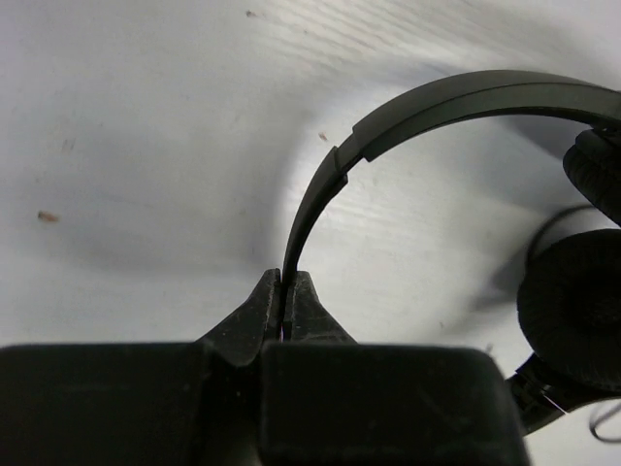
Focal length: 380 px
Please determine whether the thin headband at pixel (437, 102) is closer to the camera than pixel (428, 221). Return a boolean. True
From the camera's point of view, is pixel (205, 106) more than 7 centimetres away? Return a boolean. True
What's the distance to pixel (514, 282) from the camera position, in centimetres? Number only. 21.3
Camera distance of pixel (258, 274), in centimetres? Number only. 17.8
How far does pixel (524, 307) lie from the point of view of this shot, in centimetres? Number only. 17.7
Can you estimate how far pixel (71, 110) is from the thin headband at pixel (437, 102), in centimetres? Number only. 12.1
